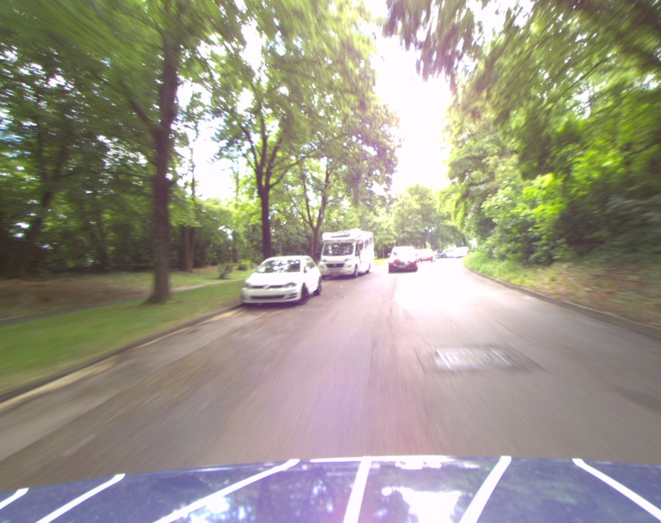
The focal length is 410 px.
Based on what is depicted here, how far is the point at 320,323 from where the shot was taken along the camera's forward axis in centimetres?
967

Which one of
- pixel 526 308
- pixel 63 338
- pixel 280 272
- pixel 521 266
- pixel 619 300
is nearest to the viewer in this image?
pixel 619 300

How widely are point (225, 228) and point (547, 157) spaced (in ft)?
95.9

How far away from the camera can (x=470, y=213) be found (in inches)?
1152

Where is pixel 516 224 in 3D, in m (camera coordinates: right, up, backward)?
(7.61, 1.49, -15.96)

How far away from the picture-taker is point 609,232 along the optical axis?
39.1 ft

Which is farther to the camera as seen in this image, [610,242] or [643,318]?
[610,242]

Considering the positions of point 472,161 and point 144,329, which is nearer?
point 144,329

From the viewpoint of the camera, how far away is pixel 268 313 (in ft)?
39.0

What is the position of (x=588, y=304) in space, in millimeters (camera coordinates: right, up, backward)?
(5979, -1004, -8980)

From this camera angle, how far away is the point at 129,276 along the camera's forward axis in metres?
25.6

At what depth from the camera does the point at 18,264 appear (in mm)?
20287

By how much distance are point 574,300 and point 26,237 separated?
1080 inches

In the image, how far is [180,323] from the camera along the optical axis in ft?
33.3

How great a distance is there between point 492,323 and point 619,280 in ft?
12.7

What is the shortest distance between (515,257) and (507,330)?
10239 millimetres

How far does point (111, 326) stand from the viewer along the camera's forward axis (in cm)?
1003

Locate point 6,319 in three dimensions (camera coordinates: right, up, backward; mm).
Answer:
(-10248, -1833, -14296)

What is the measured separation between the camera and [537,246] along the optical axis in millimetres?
15399

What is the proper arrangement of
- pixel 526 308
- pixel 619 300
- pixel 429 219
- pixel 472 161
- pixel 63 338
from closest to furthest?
pixel 619 300
pixel 63 338
pixel 526 308
pixel 472 161
pixel 429 219

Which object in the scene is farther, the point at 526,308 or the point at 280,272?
the point at 280,272

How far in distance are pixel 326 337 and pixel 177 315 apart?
4970 mm

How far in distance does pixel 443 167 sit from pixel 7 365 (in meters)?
25.7
